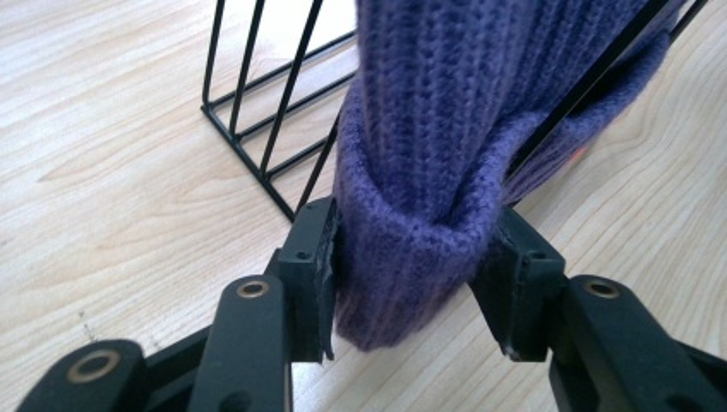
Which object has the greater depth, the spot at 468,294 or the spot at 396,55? spot at 468,294
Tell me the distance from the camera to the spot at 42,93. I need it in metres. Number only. 0.221
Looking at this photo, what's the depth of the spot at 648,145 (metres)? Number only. 0.230
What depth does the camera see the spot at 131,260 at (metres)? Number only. 0.178
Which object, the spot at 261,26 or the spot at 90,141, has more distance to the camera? spot at 261,26
